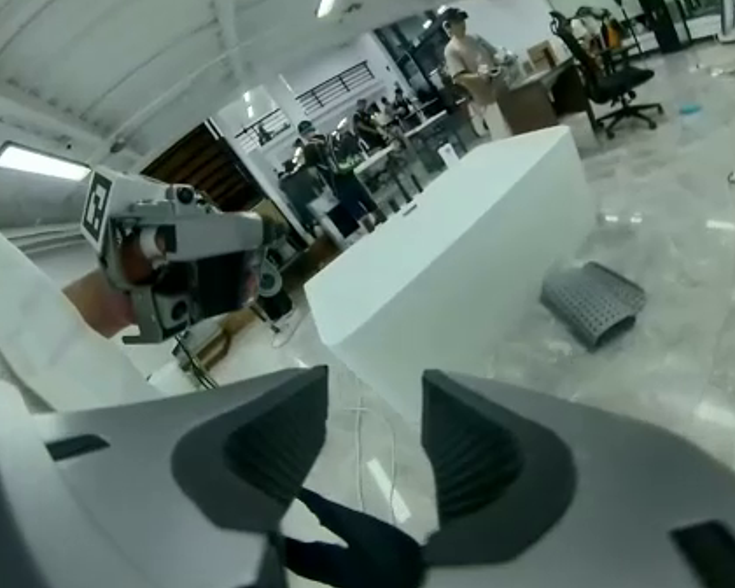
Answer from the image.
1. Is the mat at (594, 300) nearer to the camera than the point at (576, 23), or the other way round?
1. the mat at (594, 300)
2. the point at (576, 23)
1. the mat at (594, 300)
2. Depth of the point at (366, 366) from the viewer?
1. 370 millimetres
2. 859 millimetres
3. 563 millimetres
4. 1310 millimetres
2. 859 millimetres
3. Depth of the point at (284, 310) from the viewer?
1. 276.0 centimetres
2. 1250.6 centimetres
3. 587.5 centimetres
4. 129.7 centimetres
1. 276.0 centimetres
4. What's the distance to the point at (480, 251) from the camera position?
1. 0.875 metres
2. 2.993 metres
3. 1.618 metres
1. 0.875 metres
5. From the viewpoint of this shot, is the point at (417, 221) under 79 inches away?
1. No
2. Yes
2. Yes
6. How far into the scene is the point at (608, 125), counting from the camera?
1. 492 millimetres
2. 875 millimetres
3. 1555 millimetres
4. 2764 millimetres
3. 1555 millimetres
